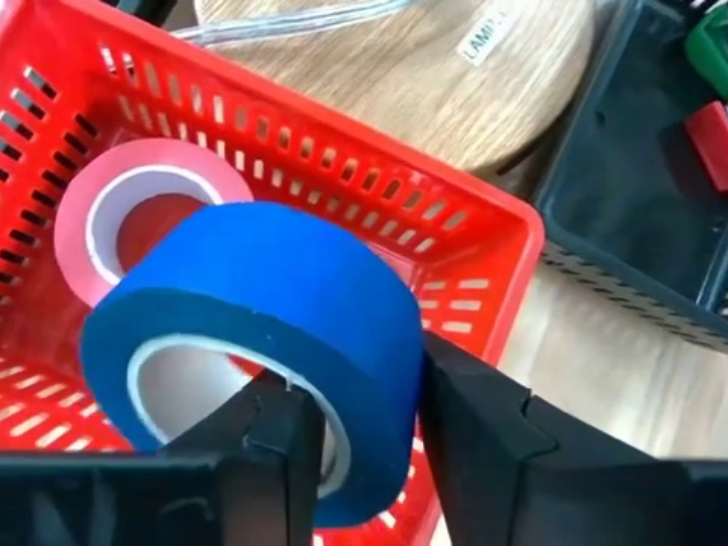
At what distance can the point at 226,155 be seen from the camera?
0.162m

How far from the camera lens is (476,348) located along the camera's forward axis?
13.3 cm

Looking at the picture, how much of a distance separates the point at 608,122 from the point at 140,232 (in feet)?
0.617

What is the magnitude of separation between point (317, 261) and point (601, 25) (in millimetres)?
174

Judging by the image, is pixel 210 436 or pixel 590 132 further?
pixel 590 132

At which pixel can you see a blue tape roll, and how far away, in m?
[258, 342], 0.074 m

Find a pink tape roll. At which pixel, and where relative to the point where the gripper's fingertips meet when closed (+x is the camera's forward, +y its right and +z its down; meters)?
[137,214], offset (0.056, -0.081, -0.040)

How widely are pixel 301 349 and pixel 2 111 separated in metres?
0.116

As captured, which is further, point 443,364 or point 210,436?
point 443,364

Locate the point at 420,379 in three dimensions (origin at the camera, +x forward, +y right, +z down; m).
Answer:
(0.097, 0.011, 0.021)

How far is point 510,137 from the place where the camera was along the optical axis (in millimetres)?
164

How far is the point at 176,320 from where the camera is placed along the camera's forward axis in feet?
0.250

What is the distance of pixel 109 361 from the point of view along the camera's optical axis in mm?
87

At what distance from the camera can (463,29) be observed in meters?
0.166

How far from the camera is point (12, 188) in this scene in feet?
0.452

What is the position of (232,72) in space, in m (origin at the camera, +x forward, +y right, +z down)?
(0.126, -0.034, -0.052)

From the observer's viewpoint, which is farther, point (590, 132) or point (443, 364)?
point (590, 132)

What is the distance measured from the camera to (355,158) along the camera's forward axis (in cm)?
13.9

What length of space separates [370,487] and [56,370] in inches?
4.85
